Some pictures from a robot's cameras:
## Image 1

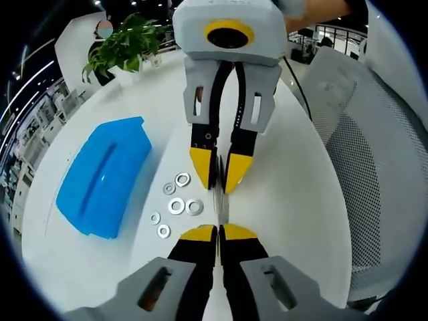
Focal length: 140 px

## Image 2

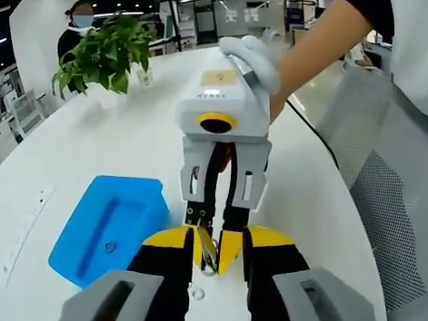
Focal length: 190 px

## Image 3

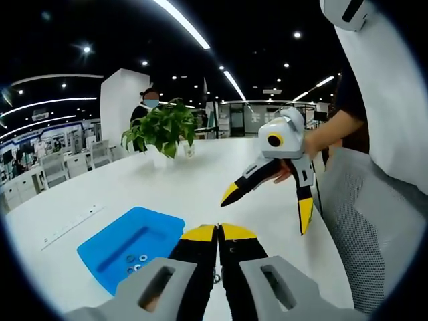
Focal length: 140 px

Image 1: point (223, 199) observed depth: 0.146 metres
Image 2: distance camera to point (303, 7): 3.858 metres
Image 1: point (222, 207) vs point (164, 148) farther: Point (164, 148)
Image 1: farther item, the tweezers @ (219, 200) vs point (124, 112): Point (124, 112)
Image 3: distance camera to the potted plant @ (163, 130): 0.576 metres
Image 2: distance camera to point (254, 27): 4.440 metres
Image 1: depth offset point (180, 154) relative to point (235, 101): -0.075 metres
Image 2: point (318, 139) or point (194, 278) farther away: Point (318, 139)
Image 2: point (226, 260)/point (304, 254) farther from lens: Point (304, 254)
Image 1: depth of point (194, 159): 0.133 metres
